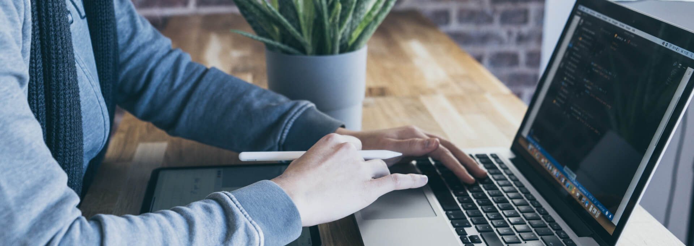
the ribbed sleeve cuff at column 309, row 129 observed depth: 91 cm
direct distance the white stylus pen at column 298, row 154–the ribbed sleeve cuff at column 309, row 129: 11 cm
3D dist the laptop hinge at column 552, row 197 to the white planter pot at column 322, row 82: 33 cm
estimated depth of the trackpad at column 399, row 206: 80 cm
